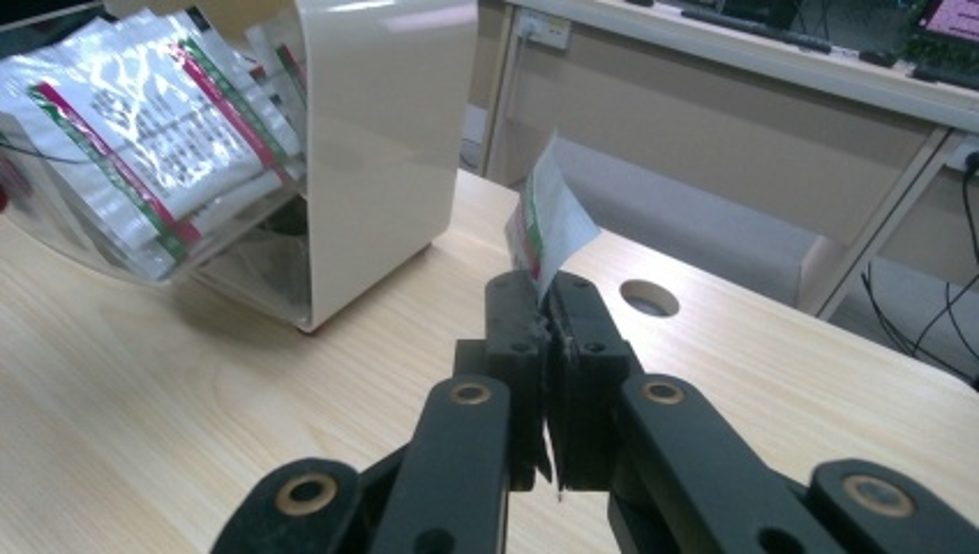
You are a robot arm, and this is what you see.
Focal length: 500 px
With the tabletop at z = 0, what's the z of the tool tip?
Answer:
0.155 m
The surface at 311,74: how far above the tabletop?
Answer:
0.161 m
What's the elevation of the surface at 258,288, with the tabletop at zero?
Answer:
0.039 m
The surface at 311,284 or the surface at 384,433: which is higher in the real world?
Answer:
the surface at 311,284
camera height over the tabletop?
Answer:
0.222 m
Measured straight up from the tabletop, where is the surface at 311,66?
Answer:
0.164 m
